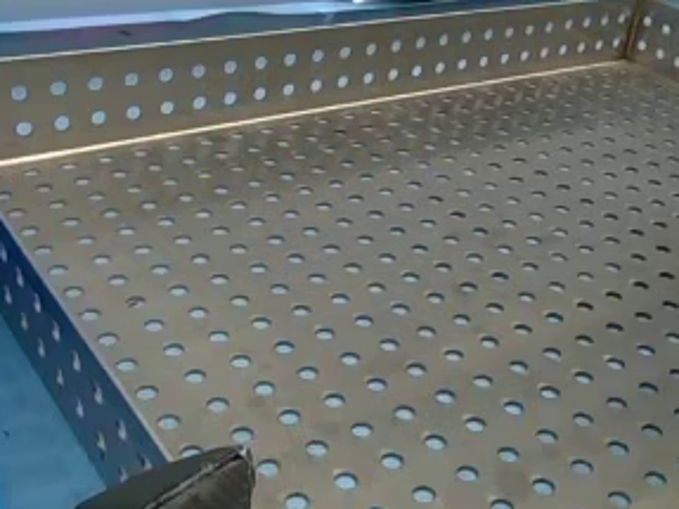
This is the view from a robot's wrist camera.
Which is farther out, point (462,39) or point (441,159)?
Point (462,39).
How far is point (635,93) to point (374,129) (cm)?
Roughly 17.2 centimetres.
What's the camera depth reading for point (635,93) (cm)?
Roughly 52.5 centimetres.
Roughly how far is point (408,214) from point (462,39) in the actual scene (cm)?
Roughly 15.8 centimetres.
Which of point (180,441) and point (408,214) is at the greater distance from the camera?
Point (408,214).
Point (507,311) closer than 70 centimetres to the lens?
Yes.
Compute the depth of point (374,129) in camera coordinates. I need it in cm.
Roughly 45.2 centimetres.
